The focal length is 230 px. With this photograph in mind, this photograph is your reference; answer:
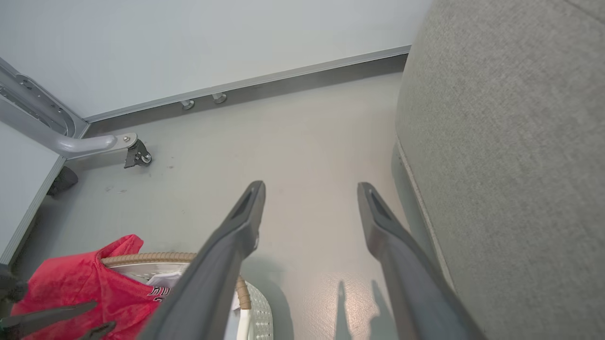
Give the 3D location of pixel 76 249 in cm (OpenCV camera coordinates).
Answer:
(-51.0, 18.2, 50.0)

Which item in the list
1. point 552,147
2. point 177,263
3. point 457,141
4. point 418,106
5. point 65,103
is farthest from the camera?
point 65,103

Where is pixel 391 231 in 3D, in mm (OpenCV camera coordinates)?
(30, 21, 78)

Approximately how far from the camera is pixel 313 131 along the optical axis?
540mm

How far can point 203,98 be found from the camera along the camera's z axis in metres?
0.704

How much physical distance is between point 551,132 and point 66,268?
0.479m

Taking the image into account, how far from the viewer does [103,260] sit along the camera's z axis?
28.5cm

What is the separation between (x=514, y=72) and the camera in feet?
0.440

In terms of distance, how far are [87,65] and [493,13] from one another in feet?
2.406

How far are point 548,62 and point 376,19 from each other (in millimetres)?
431

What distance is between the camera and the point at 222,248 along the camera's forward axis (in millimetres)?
73

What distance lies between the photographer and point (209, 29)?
18.50 inches

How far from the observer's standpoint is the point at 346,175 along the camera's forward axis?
459 mm

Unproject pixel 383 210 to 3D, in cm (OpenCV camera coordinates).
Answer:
(3.1, 1.6, 8.9)

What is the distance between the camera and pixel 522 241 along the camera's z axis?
12.9cm

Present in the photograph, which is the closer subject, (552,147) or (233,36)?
(552,147)

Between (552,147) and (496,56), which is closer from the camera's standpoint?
(552,147)

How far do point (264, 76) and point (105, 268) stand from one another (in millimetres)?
478

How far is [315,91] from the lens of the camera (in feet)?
2.017

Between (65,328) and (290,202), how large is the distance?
34.7 centimetres

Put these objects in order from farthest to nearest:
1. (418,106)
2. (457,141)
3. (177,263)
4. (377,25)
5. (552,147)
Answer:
(377,25)
(177,263)
(418,106)
(457,141)
(552,147)

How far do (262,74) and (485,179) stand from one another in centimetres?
52.1

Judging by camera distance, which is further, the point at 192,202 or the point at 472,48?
the point at 192,202
